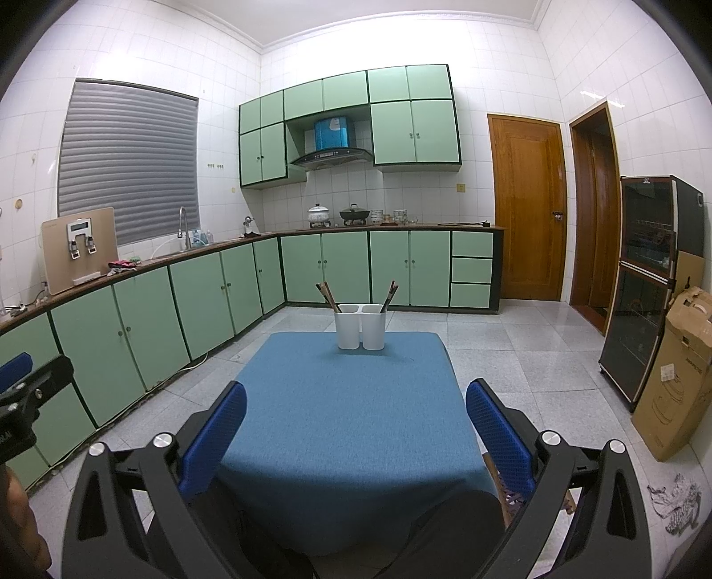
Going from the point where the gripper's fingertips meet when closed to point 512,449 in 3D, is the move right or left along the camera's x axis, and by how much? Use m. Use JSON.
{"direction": "right", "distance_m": 0.053}

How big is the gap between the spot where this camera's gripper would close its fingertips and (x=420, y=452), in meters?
0.392

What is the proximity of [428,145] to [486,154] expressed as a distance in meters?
0.767

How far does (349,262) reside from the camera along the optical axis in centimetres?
253.0

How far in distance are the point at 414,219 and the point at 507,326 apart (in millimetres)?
1437

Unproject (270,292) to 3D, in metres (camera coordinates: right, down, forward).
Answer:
(-0.835, -0.106, 2.582)

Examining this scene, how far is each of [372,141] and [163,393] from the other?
258.3 centimetres

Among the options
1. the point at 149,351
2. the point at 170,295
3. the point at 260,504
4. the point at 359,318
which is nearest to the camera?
the point at 260,504

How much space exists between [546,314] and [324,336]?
2333 mm

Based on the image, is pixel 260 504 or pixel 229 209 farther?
pixel 229 209

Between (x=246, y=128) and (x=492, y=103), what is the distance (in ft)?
8.933

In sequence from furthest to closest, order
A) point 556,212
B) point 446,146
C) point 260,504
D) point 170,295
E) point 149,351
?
point 556,212, point 446,146, point 170,295, point 149,351, point 260,504

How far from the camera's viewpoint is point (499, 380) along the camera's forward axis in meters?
1.373

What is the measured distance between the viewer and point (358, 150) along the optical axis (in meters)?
2.225

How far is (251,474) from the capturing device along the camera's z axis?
0.401 meters

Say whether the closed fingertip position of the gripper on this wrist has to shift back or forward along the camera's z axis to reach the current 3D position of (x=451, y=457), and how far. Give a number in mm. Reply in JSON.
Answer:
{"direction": "forward", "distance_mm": 275}

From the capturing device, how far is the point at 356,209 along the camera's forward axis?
2.582 m

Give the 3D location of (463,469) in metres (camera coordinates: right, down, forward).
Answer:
(0.182, 0.282, 0.374)

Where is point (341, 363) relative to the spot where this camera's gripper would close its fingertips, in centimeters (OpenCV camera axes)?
(-4.3, 13.1, 61.7)

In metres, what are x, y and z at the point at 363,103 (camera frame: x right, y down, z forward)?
(0.066, -1.868, 2.061)

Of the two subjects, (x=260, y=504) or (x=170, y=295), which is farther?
(x=170, y=295)

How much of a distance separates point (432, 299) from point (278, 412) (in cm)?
207.6

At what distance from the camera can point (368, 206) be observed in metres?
2.827

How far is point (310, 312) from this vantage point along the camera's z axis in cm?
266.6

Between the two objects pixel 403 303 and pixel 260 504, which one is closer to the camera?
pixel 260 504

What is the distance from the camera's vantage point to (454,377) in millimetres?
645

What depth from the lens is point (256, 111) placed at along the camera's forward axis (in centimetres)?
233.9
